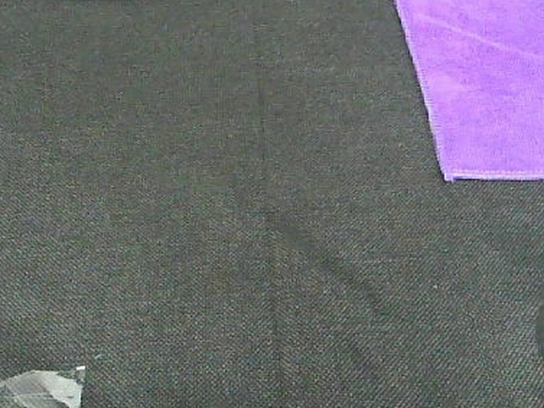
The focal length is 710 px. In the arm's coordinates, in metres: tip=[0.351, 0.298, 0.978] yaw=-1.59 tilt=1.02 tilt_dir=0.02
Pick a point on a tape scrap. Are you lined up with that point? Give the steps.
Tape scrap: pixel (38, 397)
Going straight down, the gripper lands: below the picture
Gap right in the picture ~ -0.113 m
Gap up in the picture ~ 0.052 m
Picture right, in the arm's axes = (cos(yaw), sin(yaw)) = (cos(-1.59), sin(-1.59)) = (-0.019, -1.000)
Picture up, in the arm's axes = (-sin(yaw), cos(yaw)) = (1.000, -0.019)
Move = gap right * picture right + gap up * picture up = -0.113 * (-0.019, -1.000) + 0.052 * (1.000, -0.019) = (0.054, 0.112) m
New position = tip + move = (0.351, 0.298) + (0.054, 0.112) = (0.405, 0.410) m
Length of the move = sqrt(0.054**2 + 0.112**2) = 0.124 m
Lined up (within 0.02 m)? 0.124 >= 0.02, so no
